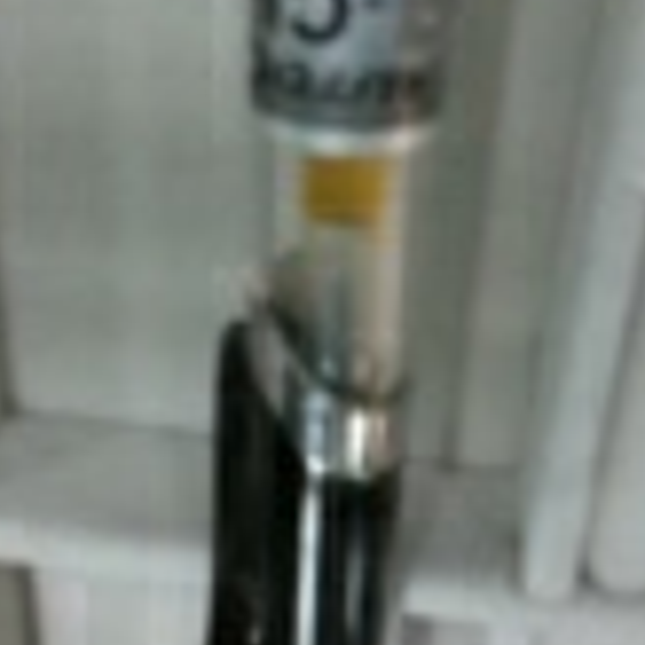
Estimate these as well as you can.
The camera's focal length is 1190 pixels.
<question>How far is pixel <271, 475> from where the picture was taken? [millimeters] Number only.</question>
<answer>85</answer>
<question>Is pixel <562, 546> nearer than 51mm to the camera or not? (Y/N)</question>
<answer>N</answer>
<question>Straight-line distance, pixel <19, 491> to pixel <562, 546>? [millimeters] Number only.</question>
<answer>49</answer>
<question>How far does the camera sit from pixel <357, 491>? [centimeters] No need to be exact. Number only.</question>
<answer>8</answer>
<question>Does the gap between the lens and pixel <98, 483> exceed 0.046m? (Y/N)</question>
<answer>Y</answer>
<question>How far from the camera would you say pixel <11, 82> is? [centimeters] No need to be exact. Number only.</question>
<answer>10</answer>
